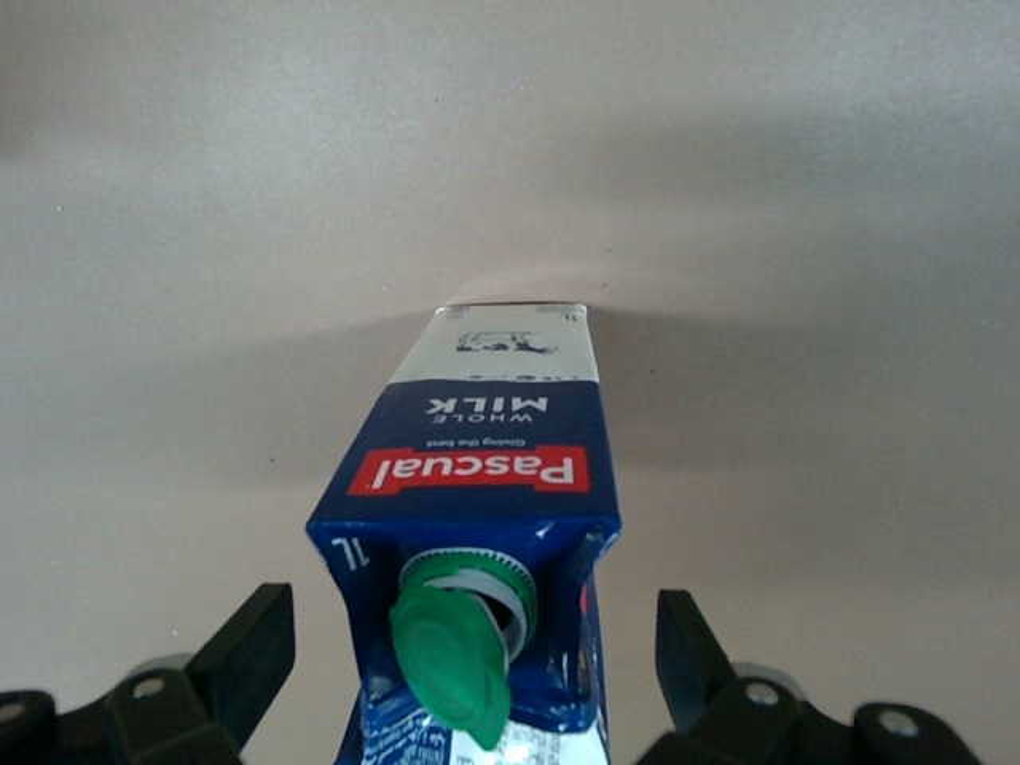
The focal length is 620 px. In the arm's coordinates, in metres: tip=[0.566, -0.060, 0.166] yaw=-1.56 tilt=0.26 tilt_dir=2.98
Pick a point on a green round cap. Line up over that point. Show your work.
Green round cap: at (451, 654)
Going straight down, the gripper lands at: (509, 395)
Offset right in the picture ≈ 0.000 m
Offset up in the picture ≈ 0.024 m (measured in the arm's xy plane; from this camera angle, the point appears below the landing spot)
Picture right, in the arm's axes = (cos(yaw), sin(yaw)) = (cos(-1.56), sin(-1.56)) = (0.011, -1.000)
Picture up, in the arm's axes = (-sin(yaw), cos(yaw)) = (1.000, 0.011)
Move = offset right · picture right + offset up · picture up = 0.000 · (0.011, -1.000) + 0.024 · (1.000, 0.011) = (0.024, 0.000) m
New position = tip + move = (0.566, -0.060) + (0.024, 0.000) = (0.590, -0.060) m
Distance to move = √(0.024² + 0.000²) = 0.024 m
Lined up before the move (within 0.02 m)? 0.024 ≥ 0.02, so no
